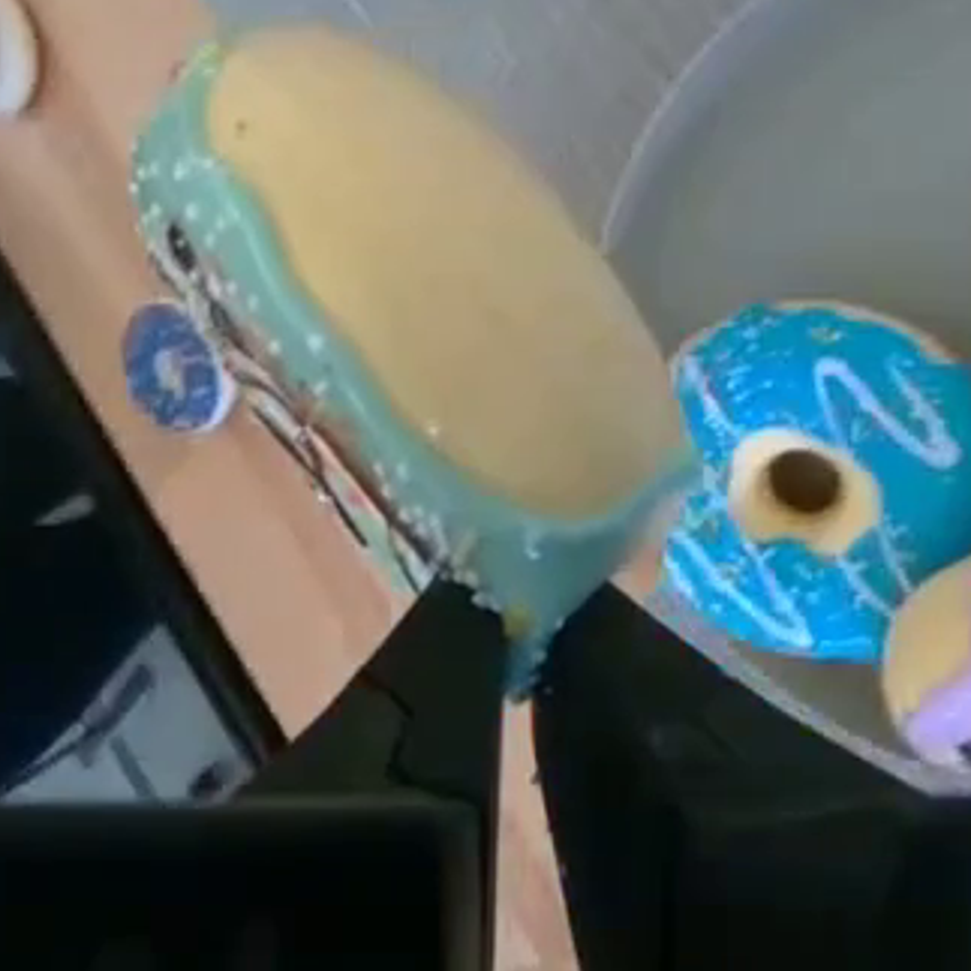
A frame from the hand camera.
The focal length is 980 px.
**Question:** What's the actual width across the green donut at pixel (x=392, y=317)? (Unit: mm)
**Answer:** 34 millimeters

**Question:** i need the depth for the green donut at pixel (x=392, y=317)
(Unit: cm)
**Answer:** 9.0 centimeters

